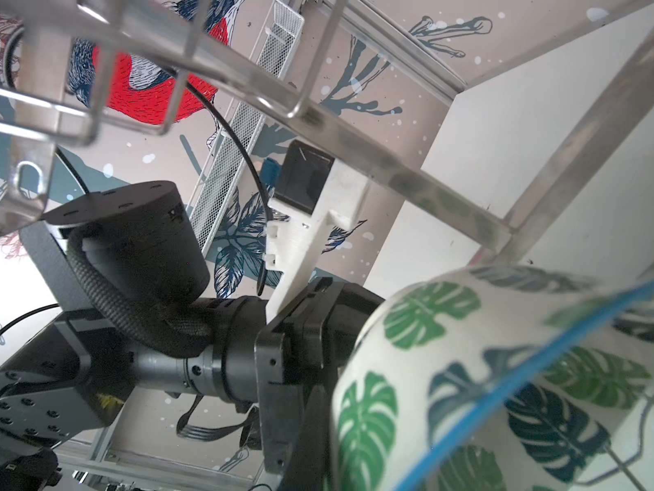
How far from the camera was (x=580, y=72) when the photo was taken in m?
0.297

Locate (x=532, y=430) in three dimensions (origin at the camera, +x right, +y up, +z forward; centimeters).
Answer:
(8.3, -7.0, 10.9)

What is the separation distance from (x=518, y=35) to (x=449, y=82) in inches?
6.53

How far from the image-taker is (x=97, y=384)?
0.575 ft

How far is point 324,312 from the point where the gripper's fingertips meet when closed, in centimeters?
4.9

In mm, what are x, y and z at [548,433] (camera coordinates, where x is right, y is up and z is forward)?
(88, -70, 106)

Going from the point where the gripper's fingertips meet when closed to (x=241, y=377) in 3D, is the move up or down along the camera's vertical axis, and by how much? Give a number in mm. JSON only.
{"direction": "down", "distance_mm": 19}

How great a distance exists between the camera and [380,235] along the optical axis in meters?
0.647

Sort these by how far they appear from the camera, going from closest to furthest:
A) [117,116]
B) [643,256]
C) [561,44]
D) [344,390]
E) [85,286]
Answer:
[344,390], [85,286], [643,256], [561,44], [117,116]

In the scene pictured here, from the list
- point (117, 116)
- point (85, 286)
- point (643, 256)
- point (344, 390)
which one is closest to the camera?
point (344, 390)

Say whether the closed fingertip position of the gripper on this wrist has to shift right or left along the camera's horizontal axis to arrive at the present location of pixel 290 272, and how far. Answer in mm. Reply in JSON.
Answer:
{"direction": "left", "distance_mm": 21}

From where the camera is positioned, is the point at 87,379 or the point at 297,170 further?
the point at 87,379

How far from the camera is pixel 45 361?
178 mm

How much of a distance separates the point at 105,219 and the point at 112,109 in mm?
533

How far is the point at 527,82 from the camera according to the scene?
0.368 m

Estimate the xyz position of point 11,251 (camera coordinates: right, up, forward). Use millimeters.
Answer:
(-602, -10, 547)

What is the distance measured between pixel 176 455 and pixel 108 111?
28.59 inches

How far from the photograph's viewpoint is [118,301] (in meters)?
0.138

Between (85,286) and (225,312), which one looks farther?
(225,312)

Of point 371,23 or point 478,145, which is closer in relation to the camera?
point 478,145

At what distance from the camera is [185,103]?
20.99 inches

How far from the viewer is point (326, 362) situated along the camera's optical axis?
0.425 ft

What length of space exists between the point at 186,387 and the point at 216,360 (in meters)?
0.032

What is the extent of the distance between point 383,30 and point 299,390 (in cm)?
61.9

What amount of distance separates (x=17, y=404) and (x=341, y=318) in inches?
8.06

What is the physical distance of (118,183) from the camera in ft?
1.797

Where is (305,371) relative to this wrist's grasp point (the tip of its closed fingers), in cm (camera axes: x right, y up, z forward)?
(-1.2, -0.6, 3.5)
